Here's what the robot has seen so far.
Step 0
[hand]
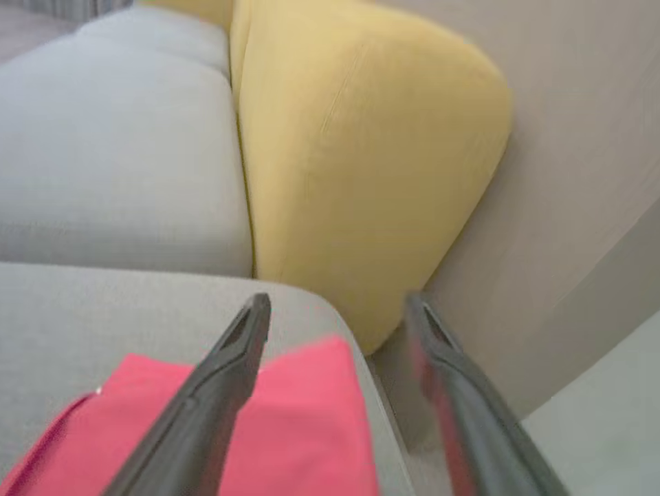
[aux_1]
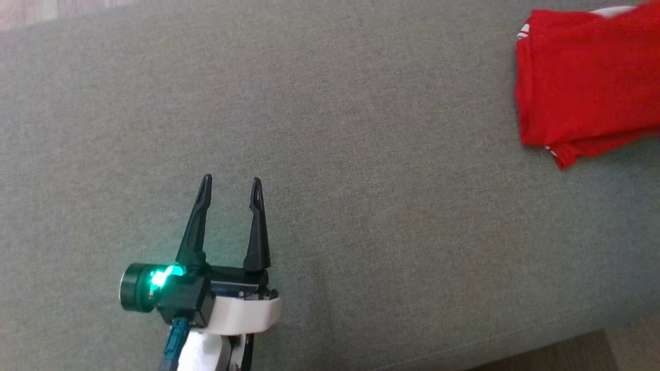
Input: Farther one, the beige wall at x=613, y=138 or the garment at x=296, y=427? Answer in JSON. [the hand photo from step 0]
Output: {"value": "beige wall"}
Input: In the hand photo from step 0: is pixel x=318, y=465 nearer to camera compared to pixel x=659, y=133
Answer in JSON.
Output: {"value": true}
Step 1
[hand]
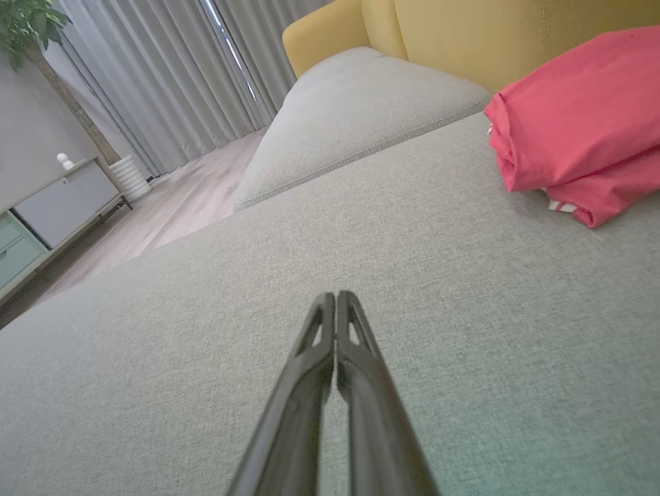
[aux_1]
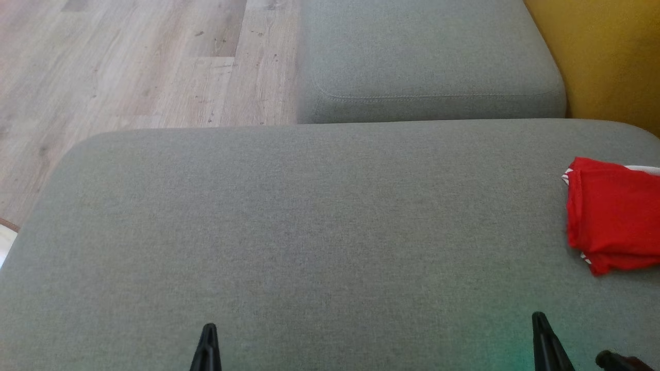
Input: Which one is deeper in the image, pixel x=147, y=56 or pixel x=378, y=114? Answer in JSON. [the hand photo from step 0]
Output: {"value": "pixel x=147, y=56"}
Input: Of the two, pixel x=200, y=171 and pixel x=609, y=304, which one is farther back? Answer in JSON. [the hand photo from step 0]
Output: {"value": "pixel x=200, y=171"}
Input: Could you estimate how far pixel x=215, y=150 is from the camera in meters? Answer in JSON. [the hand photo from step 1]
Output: {"value_m": 3.707}
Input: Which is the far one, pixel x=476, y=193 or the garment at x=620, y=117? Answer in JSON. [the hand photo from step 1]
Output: {"value": "pixel x=476, y=193"}
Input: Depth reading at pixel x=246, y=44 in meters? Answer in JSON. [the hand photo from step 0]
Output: {"value_m": 1.300}
